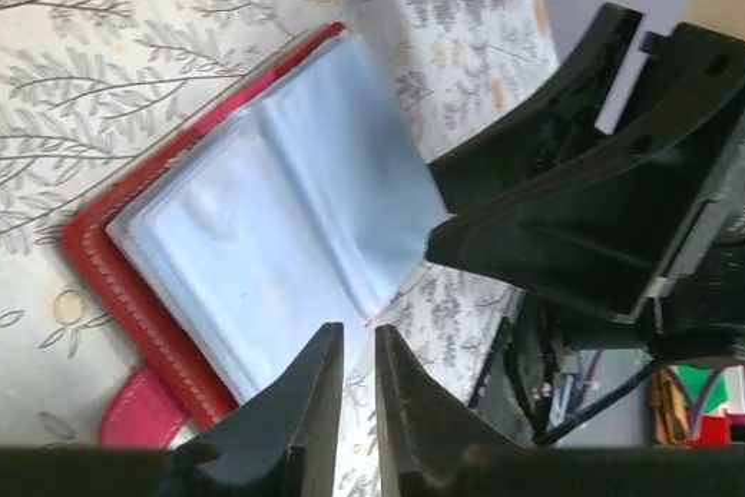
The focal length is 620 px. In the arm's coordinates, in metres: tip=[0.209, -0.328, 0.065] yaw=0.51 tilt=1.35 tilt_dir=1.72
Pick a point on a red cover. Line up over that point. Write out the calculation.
Red cover: pixel (174, 355)
Going straight down, the gripper lands at: (225, 345)
Gap right in the picture: about -0.013 m
Gap up in the picture: about -0.004 m
Picture right, in the arm's axes = (cos(yaw), sin(yaw)) = (cos(0.51), sin(0.51)) = (0.873, 0.488)
Picture up, in the arm's axes = (-sin(yaw), cos(yaw)) = (-0.488, 0.873)
Move = gap right * picture right + gap up * picture up = -0.013 * (0.873, 0.488) + (-0.004) * (-0.488, 0.873) = (-0.009, -0.010) m
Target = tip + move = (0.209, -0.328) + (-0.009, -0.010) = (0.200, -0.338) m
Distance to move = sqrt((-0.009)^2 + (-0.010)^2) = 0.013 m
Lined up before moving (within 0.02 m)? 0.013 < 0.02, so yes
